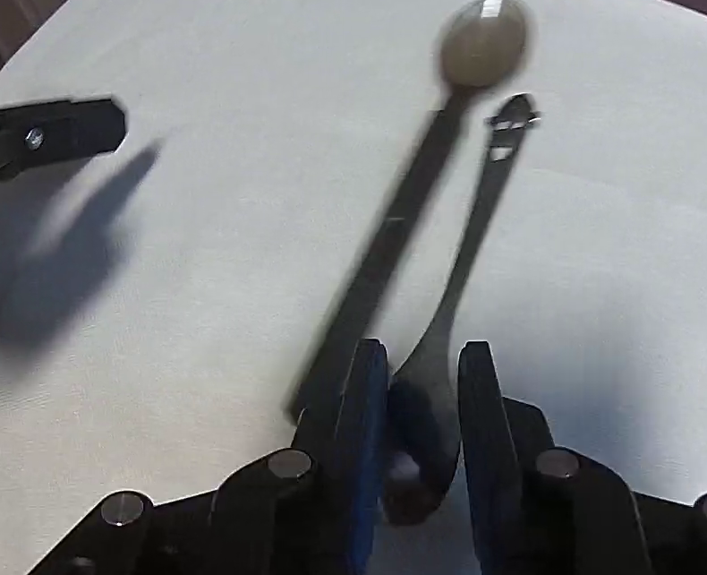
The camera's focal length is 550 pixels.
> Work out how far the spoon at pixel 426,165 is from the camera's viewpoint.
approx. 17.1 cm
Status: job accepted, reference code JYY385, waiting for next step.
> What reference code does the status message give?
JYY385
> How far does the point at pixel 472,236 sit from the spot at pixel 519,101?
approx. 5.7 cm
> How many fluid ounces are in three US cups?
Three US cups hold 24 US fluid ounces.
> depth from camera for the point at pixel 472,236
approx. 15.6 cm
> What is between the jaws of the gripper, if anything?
The bowl of a metal spoon
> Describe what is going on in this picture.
A pair of black gripper jaws reaches over a pale surface, with the bowl of a metal spoon between them. A second utensil with a rounded end and a long dark handle lies beside it. Another dark mechanical part pokes in from the left, and shadows fall on the surface.
